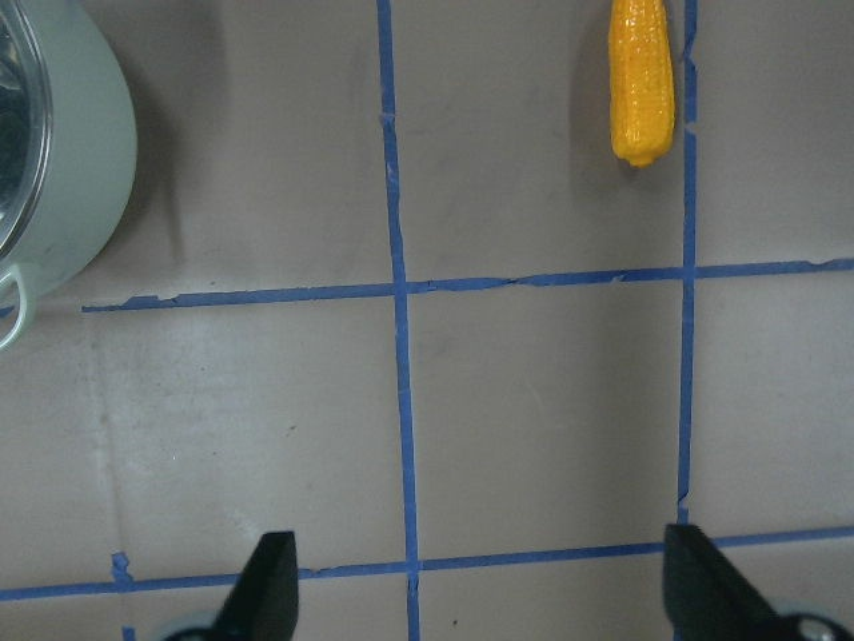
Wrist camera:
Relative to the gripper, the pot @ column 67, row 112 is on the left.
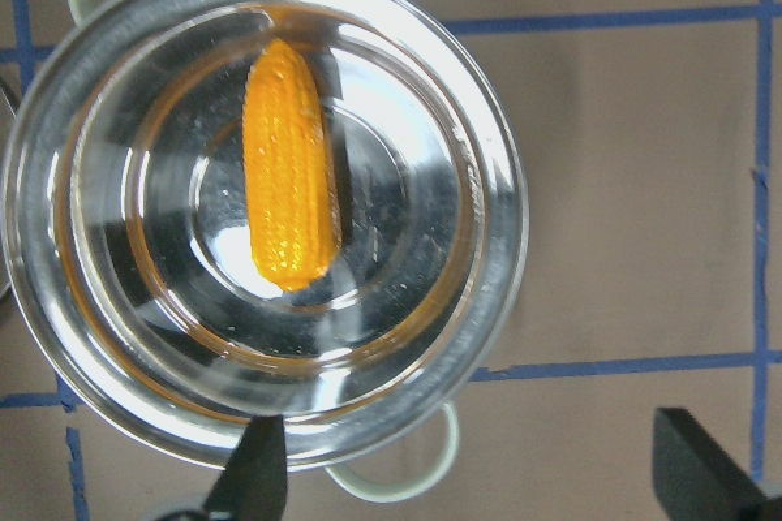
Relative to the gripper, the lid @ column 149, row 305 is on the left.
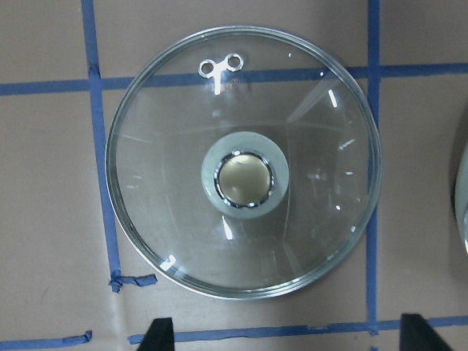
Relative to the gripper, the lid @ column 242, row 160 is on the left.
